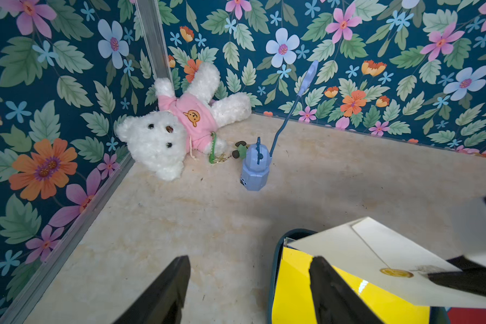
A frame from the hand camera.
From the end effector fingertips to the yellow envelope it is 7.9 inches.
